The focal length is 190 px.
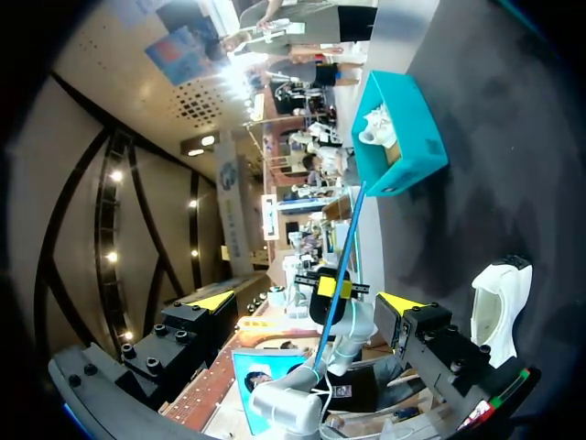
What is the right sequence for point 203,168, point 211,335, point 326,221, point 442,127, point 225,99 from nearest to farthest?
point 211,335 → point 442,127 → point 326,221 → point 225,99 → point 203,168

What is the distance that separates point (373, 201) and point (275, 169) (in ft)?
19.425

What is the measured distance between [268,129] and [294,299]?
6097mm

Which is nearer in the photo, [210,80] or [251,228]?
[210,80]

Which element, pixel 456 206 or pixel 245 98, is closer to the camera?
pixel 456 206

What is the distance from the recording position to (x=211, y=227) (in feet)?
22.135

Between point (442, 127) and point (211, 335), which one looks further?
point (442, 127)

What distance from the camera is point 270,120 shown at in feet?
18.345

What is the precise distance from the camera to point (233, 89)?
4.352 metres

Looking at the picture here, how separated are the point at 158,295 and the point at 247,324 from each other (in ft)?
9.071

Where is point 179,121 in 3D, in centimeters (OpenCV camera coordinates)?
(-419.7, -342.6, 464.0)

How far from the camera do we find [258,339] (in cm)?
418.3

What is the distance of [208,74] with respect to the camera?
11.528ft

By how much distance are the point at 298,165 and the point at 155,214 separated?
4947 millimetres

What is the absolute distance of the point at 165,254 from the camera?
455.2 centimetres

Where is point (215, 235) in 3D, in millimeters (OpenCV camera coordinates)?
(-3533, 376, 6928)

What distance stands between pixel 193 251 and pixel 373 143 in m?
6.677

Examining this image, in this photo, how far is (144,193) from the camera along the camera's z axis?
392.2cm

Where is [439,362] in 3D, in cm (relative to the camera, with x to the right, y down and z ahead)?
(4.6, 4.7, 4.1)

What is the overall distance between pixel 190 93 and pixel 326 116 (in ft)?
13.843

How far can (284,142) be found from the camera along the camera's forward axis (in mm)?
6301

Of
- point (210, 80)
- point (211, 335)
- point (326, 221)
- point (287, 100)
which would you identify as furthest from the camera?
point (287, 100)

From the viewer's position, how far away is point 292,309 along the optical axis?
4.627 ft
